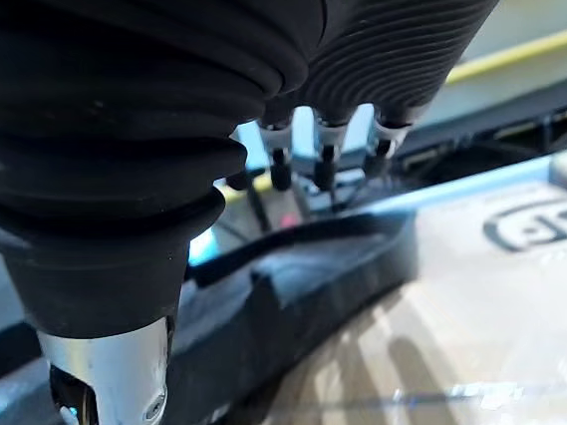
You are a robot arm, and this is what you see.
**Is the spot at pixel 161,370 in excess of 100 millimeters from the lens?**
Nope

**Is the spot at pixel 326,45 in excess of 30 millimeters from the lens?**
Yep

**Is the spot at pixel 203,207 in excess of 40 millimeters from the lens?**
Yep

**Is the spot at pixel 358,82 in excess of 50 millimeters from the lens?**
Yep

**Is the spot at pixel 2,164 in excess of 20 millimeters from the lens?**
Yep

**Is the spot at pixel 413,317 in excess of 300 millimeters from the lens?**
Nope

